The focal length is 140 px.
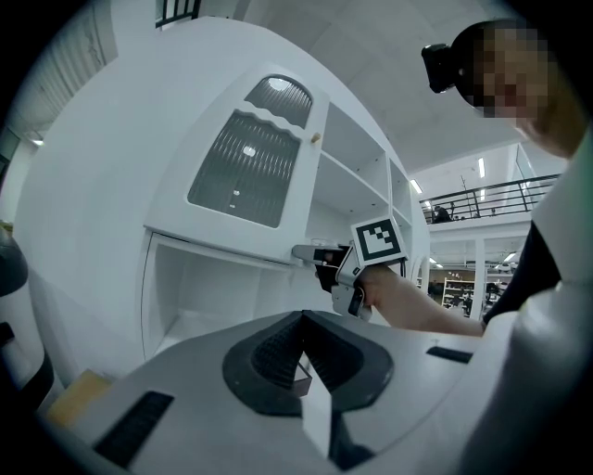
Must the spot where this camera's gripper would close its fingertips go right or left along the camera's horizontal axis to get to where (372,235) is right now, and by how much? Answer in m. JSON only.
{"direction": "right", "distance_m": 0.094}

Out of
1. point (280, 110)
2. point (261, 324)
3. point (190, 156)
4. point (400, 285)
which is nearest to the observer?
point (261, 324)

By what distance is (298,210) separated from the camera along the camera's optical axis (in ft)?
0.969

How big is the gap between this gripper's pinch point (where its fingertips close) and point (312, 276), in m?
0.495

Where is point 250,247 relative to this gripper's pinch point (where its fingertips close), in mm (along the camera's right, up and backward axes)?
(-94, 37, -132)

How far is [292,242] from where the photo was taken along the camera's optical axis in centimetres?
28.1

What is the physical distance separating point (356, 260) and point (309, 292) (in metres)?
0.442

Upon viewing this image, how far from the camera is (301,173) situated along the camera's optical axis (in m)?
0.307

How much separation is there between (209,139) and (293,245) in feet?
0.908

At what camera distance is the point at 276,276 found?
20.26 inches

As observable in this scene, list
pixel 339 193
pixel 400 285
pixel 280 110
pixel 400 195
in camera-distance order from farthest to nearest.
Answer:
pixel 400 195 > pixel 339 193 > pixel 280 110 > pixel 400 285

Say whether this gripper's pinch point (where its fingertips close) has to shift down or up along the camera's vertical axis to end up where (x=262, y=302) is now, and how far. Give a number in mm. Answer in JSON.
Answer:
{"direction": "down", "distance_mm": 186}

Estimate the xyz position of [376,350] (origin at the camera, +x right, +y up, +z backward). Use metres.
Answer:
(0.037, -0.053, -0.050)

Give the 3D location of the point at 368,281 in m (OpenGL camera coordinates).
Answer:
(0.105, -0.066, -0.193)

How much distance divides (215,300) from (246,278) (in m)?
0.132

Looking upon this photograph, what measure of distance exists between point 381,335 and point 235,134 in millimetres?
376

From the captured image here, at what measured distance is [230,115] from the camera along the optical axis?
0.236 meters

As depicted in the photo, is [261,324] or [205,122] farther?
[205,122]

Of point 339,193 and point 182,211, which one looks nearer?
point 182,211

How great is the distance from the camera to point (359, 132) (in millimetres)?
533

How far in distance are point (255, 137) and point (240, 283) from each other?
1.439 feet

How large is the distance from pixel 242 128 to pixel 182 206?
0.210 metres

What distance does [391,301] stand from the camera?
0.172 meters

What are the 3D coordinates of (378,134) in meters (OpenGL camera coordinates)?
(0.820, 1.071, -1.130)

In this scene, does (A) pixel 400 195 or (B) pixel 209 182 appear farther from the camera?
(A) pixel 400 195

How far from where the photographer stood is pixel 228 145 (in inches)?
9.33

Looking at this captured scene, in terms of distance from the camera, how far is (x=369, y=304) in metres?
0.199
